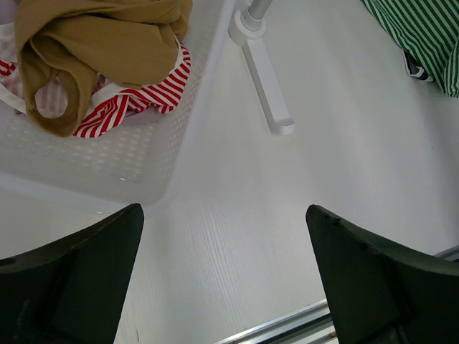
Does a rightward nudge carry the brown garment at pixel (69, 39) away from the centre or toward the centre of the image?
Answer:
toward the centre
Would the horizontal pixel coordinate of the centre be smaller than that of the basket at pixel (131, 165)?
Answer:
no
